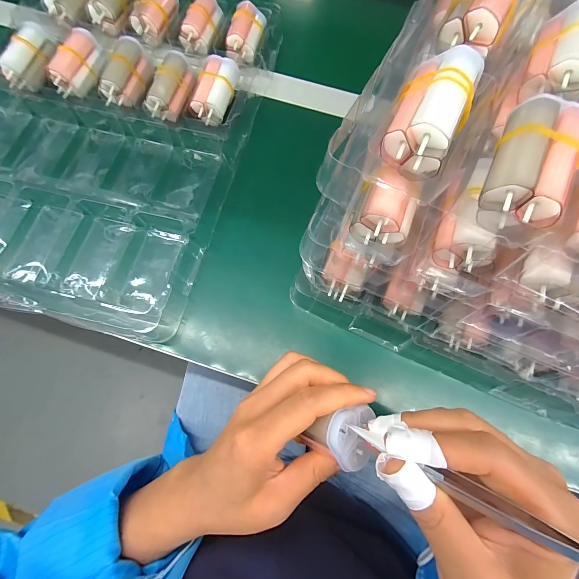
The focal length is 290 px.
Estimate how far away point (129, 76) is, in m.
0.288
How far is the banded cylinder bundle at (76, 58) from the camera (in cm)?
30.3
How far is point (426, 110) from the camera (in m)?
0.145
